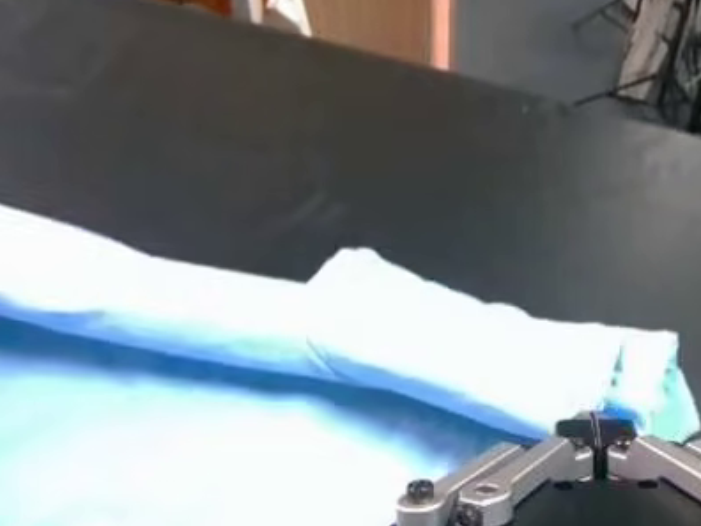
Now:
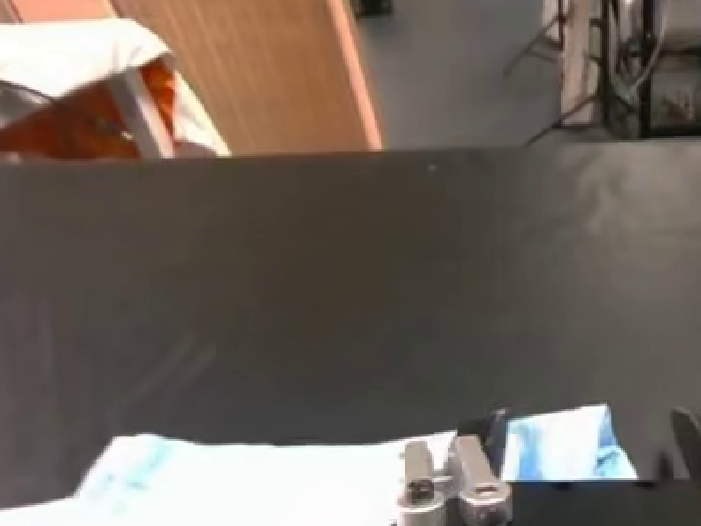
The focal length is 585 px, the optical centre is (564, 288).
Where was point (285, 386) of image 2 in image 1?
[395, 251]
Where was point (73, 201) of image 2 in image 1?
[219, 51]
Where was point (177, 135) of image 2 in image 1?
[269, 3]
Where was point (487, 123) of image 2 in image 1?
[545, 71]
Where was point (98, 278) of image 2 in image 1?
[244, 125]
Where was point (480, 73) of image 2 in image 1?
[551, 20]
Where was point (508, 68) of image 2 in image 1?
[579, 23]
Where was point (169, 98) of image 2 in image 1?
out of view
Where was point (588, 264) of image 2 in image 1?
[641, 227]
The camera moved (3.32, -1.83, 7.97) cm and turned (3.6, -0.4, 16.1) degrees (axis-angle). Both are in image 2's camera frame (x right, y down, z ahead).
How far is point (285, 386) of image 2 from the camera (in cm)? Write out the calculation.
Same point in image 1: (395, 251)
Lens distortion: small
Corrected for the turn = (395, 251) rotated by (-3.6, 0.4, -16.1) degrees = (401, 335)
Parallax in x = 401 - 285 = 116 px
Pixels from centre = 401 - 564 = -163 px
Depth = (focal length * move right - pixels from centre * move ahead) / parallax = (585 * 3.32 - (-163) * 7.97) / 116 = (1942.2 - (-1299.11)) / 116 = 3241.31 / 116 = 27.9 cm
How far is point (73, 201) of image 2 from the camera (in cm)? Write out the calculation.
Same point in image 1: (219, 51)
Lens distortion: too large to triangulate
Depth ~ 44.1 cm
